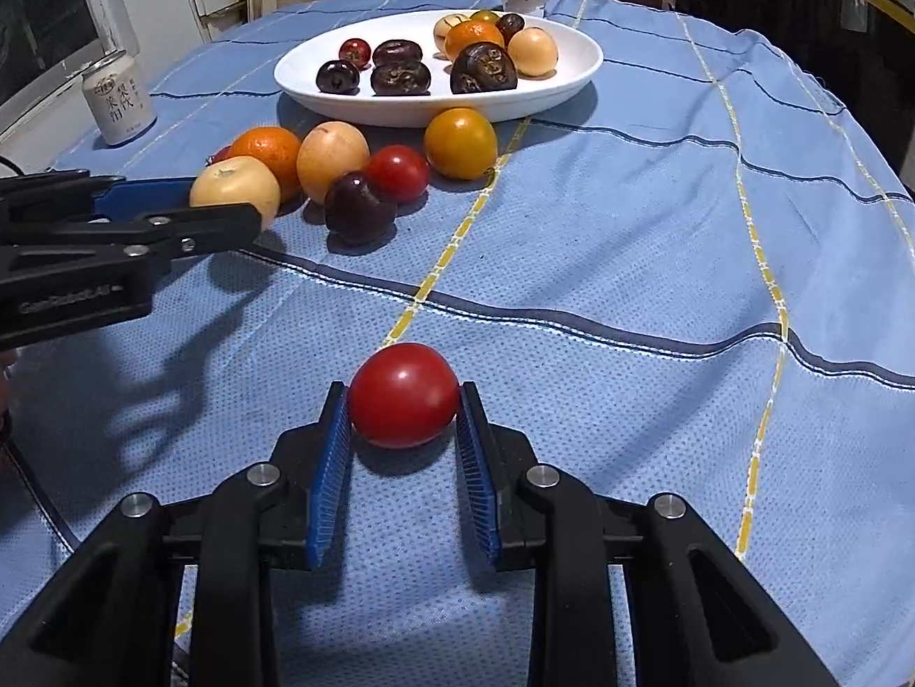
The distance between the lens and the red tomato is 4.4 inches.
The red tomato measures 1.3 inches across.
